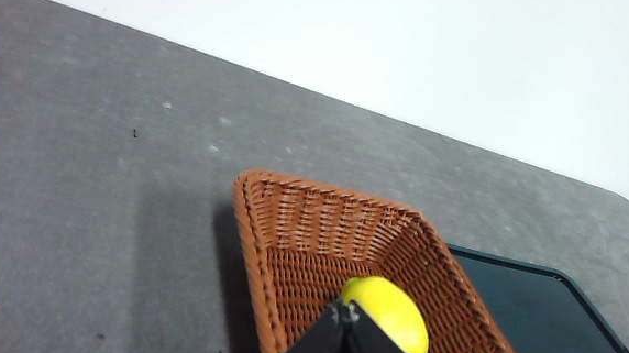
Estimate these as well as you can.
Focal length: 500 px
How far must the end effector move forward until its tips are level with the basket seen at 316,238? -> It's 11.5 in.
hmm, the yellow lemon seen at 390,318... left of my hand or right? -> Right, I think.
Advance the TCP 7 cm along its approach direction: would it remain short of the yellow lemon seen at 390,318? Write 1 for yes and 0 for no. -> 1
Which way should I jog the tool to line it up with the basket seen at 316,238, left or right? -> Left, that's it.
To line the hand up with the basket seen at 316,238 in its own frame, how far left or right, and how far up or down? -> Move 1.0 in left and 4.0 in down.
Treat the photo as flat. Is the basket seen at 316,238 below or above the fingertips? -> In the photo, the basket seen at 316,238 is above the fingertips.
